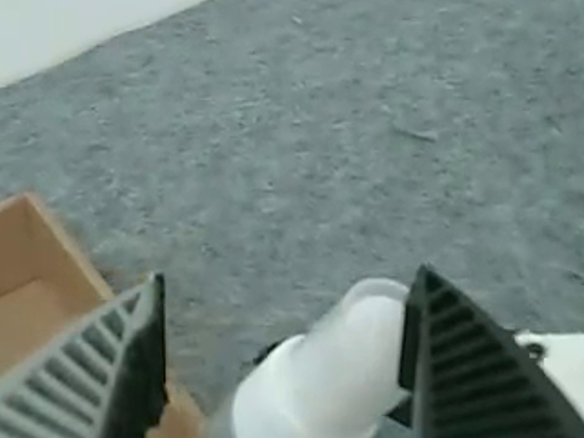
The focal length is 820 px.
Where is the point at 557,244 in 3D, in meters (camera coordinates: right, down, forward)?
(0.114, 0.011, 0.362)

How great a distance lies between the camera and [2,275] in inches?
13.83

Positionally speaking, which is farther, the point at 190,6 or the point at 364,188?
the point at 190,6

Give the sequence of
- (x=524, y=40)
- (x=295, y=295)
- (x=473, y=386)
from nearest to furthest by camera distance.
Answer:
(x=473, y=386), (x=295, y=295), (x=524, y=40)

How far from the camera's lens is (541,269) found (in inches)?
13.90

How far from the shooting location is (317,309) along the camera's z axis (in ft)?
1.13

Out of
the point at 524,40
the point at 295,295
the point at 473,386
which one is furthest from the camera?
the point at 524,40

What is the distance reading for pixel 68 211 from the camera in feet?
1.25

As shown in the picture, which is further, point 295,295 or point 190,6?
point 190,6

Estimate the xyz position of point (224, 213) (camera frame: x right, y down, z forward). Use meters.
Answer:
(-0.031, -0.002, 0.380)

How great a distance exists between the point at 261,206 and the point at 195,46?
0.416 ft

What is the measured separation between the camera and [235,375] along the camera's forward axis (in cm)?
32.7

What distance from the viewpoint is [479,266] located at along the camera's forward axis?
0.36 m

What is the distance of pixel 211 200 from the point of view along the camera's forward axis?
0.39 m

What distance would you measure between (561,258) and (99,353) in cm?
28.5

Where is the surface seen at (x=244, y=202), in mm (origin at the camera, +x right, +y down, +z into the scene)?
(-22, -8, 383)

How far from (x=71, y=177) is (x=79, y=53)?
99 millimetres

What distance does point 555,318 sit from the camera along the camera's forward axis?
1.104 ft

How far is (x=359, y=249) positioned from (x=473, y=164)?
0.250ft

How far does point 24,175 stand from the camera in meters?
0.40

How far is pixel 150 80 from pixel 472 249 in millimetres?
195

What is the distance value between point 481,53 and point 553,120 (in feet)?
0.20
